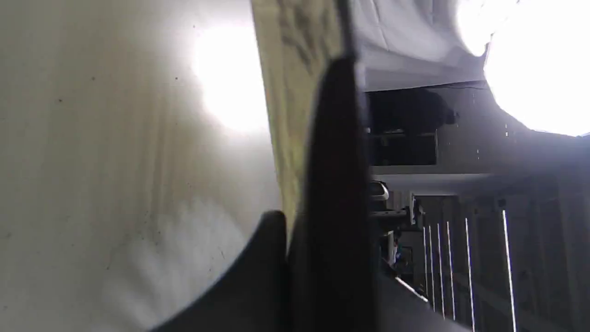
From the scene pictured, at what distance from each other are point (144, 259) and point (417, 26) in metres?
2.43

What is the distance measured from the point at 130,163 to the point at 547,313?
5431 millimetres

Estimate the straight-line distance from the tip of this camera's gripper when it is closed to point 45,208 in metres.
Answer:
0.13

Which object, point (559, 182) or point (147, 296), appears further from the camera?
point (559, 182)

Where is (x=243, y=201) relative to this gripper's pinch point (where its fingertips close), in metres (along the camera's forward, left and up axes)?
(0.309, 0.050, -0.032)

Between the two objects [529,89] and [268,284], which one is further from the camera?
[529,89]

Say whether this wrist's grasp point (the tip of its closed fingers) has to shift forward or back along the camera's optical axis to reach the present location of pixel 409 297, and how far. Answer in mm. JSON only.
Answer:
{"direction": "back", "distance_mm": 50}

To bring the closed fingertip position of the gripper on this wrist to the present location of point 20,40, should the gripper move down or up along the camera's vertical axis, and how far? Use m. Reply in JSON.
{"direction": "up", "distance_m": 0.073}

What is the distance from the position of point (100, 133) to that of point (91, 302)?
86 mm

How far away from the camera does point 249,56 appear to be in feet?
1.59

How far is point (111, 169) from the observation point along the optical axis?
0.23 m

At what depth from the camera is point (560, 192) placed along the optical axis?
4.36m

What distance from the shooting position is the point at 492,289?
5.22 meters

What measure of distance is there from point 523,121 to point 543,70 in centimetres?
34.0

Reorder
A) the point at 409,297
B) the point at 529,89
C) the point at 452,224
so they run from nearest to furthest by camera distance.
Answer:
the point at 409,297, the point at 529,89, the point at 452,224

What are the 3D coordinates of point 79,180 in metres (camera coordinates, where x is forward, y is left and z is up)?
(0.207, 0.104, -0.019)

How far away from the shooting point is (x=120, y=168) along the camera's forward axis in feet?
0.79

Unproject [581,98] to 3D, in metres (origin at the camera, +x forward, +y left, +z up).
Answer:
(2.214, -1.545, 0.227)

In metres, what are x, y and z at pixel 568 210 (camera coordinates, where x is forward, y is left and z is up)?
(4.266, -2.839, -0.706)

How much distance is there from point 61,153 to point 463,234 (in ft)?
20.13

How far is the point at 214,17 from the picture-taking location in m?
0.40

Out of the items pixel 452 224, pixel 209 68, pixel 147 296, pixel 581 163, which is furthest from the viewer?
pixel 452 224

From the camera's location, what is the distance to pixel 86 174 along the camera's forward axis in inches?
8.33

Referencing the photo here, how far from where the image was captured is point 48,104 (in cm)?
19.1

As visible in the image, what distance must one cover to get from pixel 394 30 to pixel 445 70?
2.360 feet

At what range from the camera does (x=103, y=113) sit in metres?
0.23

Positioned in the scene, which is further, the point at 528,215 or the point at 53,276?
the point at 528,215
